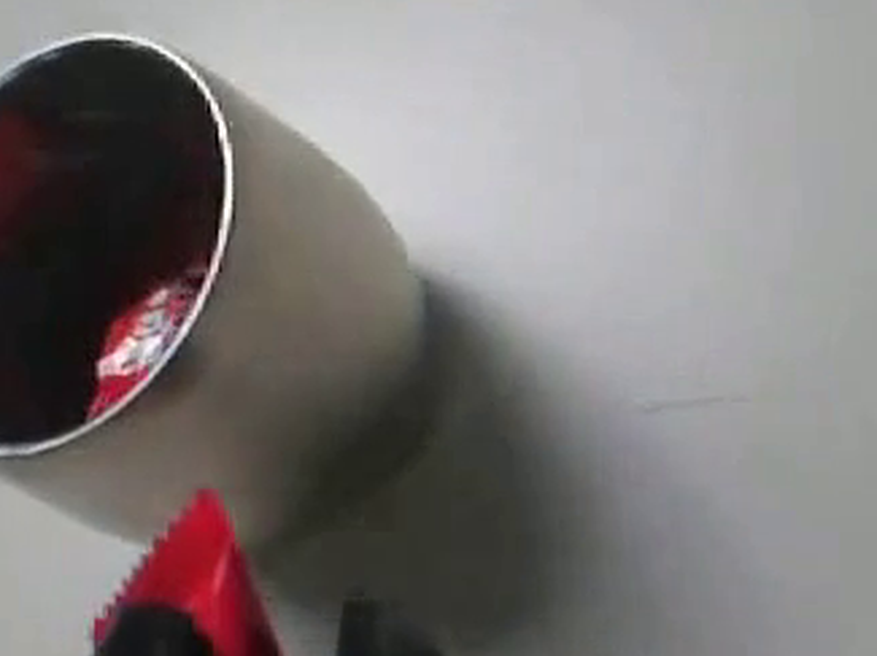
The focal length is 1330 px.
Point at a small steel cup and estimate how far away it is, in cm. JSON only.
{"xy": [292, 354], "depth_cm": 19.2}
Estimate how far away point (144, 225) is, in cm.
23.6
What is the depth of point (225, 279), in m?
0.18
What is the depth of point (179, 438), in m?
0.18
